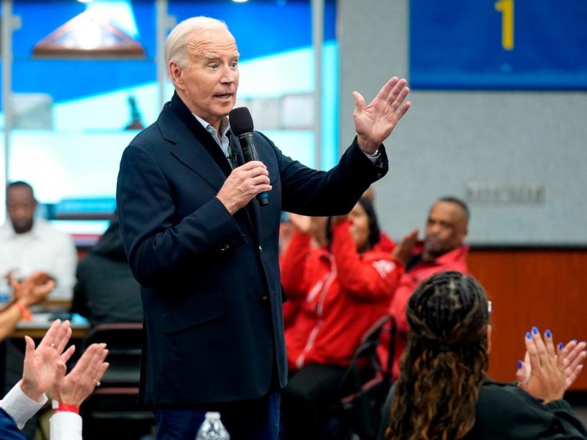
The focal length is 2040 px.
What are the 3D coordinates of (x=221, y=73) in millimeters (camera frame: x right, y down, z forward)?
(-161, -328, 4550)

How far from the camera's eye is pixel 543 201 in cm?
1490

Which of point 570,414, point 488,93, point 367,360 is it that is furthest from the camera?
point 488,93

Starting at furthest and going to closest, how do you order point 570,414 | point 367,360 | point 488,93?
point 488,93
point 367,360
point 570,414

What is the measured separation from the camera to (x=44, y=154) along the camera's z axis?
15.5 meters

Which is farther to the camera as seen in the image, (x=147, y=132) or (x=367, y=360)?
(x=367, y=360)

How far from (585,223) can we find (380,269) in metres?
5.88

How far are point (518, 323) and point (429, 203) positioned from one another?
3.81 ft

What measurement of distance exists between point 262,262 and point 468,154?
34.2 feet

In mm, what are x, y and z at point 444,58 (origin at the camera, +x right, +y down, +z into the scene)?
(1088, -1165, 14678)

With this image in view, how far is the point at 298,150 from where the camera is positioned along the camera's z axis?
1543cm

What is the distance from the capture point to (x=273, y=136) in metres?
15.4

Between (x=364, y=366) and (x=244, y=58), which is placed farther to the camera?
(x=244, y=58)

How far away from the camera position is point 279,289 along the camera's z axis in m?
4.66

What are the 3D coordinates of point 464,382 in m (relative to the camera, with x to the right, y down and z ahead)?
(0.36, 0.34, 4.31)

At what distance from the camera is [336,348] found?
927 centimetres

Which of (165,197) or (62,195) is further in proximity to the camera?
(62,195)

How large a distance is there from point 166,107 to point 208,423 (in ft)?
2.75

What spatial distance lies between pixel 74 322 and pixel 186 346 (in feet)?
17.8

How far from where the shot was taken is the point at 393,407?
4.48 meters

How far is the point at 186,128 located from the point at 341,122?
10.3 m

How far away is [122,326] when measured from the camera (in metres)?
8.25

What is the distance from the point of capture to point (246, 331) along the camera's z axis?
4.44 metres
